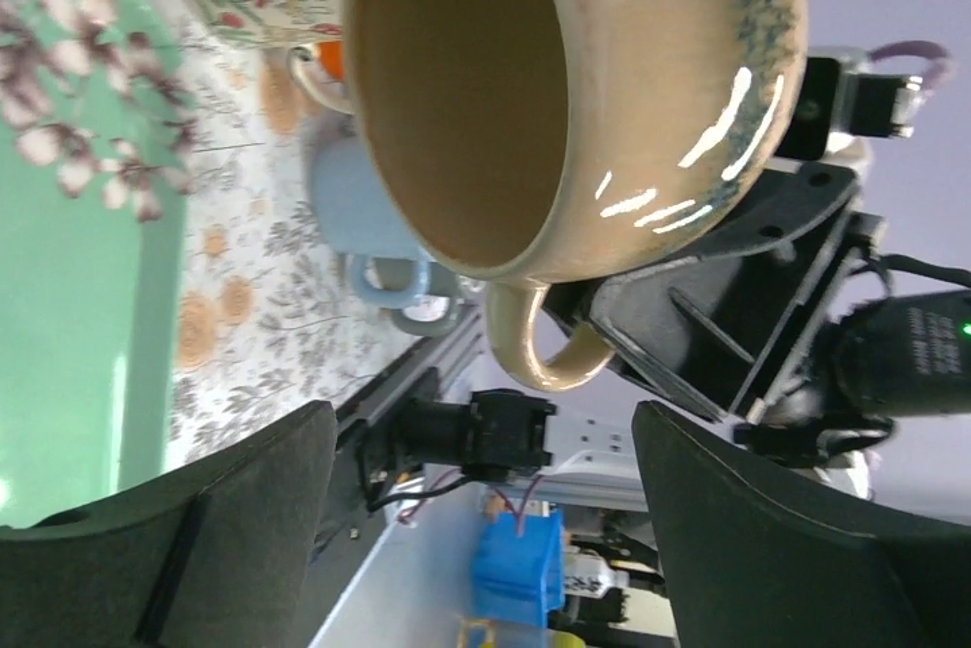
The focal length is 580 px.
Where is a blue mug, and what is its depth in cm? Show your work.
Pixel: (367, 235)
Opposite edges: (318, 150), (411, 305)
Span in the image = √((411 - 318)² + (305 - 150)²) = 181 px
Real span ≈ 13.6 cm
Depth = focal length × real span / span in the image = 580 × 13.6 / 181 = 43.6 cm
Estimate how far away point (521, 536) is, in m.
0.914
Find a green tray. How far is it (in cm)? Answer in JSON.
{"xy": [53, 100], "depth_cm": 23.5}
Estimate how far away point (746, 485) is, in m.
0.085
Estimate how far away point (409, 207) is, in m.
0.160
